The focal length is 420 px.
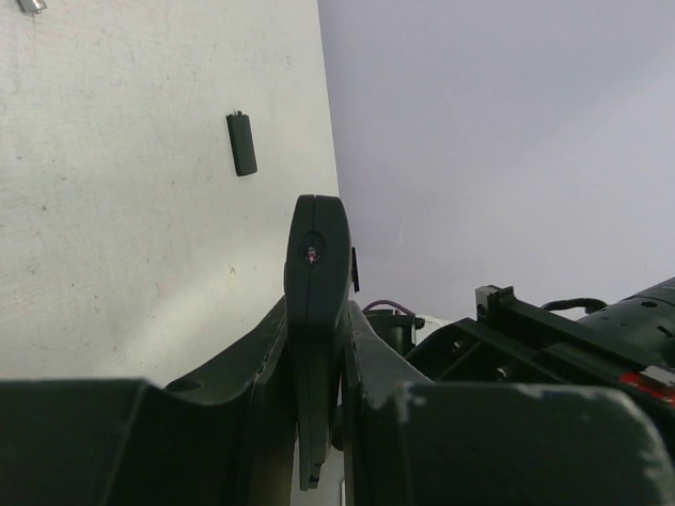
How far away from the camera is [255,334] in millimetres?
106

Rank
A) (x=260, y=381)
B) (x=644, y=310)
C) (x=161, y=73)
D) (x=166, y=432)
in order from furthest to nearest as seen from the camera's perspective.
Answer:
(x=161, y=73), (x=644, y=310), (x=260, y=381), (x=166, y=432)

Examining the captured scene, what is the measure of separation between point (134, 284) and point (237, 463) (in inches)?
9.14

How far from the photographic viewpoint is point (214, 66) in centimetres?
36.6

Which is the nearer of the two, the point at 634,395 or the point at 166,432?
the point at 166,432

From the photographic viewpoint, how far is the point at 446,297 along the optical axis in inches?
31.63

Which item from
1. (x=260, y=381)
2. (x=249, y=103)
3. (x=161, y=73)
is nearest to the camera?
(x=260, y=381)

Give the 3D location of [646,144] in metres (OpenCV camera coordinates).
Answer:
(0.484, -0.170, 0.654)

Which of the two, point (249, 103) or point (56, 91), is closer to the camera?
point (56, 91)

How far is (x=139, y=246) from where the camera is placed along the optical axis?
0.880 feet

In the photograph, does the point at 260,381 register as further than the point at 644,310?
No

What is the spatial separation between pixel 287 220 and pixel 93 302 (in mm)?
306

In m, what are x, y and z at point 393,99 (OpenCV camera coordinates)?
(0.097, -0.265, 0.727)

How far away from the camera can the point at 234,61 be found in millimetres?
404

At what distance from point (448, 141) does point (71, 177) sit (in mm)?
623

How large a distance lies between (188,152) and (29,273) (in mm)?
159

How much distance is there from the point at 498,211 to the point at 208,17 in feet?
1.835

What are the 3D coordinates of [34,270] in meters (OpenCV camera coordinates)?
(-0.145, 0.008, 0.198)

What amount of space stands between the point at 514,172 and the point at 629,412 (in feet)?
2.455

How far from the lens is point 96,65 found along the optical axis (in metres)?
0.240

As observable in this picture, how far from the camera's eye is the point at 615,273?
719 mm

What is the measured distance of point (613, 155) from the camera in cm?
66.9

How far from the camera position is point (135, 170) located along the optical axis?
10.51 inches
